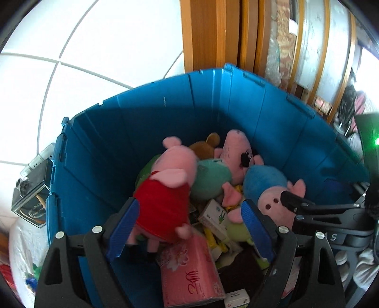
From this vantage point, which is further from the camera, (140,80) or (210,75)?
(140,80)

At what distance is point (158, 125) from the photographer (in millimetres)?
345

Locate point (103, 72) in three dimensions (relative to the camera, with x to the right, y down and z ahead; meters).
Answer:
(-0.295, -0.303, 0.367)

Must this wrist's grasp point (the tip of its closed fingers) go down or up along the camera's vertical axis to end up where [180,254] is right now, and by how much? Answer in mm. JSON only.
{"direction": "down", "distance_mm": 110}

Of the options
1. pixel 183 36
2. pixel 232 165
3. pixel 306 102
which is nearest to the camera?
pixel 232 165

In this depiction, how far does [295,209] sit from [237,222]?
0.504ft

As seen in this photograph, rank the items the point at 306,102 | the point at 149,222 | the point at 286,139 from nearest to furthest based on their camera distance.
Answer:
the point at 149,222, the point at 286,139, the point at 306,102

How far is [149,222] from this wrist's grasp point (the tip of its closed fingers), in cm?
8.5

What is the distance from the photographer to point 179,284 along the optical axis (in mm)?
149

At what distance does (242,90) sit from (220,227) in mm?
306

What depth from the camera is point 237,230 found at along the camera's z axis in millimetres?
244

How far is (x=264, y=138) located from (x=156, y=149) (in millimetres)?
272

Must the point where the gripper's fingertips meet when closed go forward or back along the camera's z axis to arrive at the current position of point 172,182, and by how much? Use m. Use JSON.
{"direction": "forward", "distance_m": 0.080}

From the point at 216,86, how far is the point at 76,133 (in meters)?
0.348

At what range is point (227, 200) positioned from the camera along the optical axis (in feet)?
0.934

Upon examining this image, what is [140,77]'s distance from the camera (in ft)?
1.551

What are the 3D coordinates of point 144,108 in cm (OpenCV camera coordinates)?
(-9.9, -11.8, 30.1)

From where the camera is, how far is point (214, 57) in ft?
1.517

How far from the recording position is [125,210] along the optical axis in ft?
0.296

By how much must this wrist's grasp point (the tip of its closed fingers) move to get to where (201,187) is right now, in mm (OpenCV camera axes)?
(26, 21, 175)

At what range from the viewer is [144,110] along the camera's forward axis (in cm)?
30.4

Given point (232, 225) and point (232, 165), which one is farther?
point (232, 165)

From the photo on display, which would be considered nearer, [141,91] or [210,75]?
[141,91]

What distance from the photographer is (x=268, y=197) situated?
0.201 m

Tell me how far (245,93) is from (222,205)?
0.841 feet

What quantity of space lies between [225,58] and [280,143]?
384mm

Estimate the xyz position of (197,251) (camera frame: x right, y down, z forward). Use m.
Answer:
(0.012, 0.131, 0.182)
